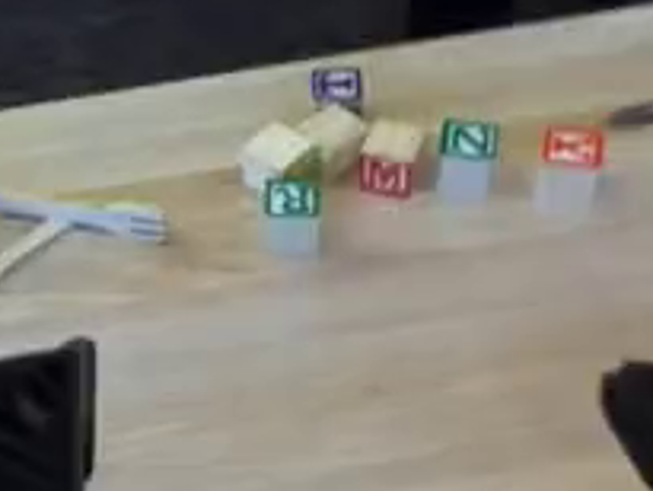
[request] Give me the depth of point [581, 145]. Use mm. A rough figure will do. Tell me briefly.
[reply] Approximately 664mm.
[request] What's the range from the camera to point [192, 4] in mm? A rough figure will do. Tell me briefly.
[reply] That's 2355mm.
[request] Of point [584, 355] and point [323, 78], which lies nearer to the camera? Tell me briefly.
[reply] Point [584, 355] is nearer the lens.
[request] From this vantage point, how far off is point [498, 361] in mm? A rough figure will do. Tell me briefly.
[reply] Approximately 602mm.
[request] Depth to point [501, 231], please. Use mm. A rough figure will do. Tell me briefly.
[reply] Estimated at 664mm.
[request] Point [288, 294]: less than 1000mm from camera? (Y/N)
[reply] Y
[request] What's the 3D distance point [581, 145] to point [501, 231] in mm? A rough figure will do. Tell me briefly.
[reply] About 61mm, straight-line.
